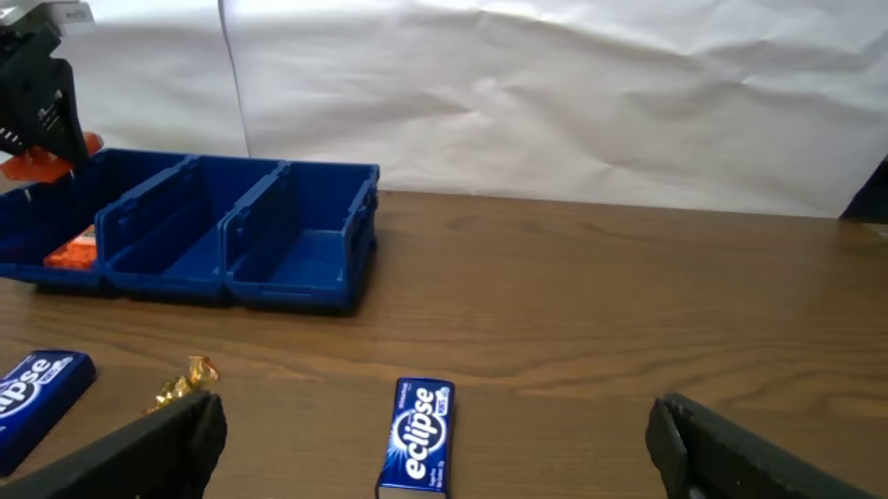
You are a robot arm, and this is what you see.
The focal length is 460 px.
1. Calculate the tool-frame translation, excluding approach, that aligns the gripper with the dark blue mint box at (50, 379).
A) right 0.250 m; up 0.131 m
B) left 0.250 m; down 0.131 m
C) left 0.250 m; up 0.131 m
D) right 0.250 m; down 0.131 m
B)
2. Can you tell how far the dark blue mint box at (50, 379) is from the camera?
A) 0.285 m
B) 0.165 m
A)
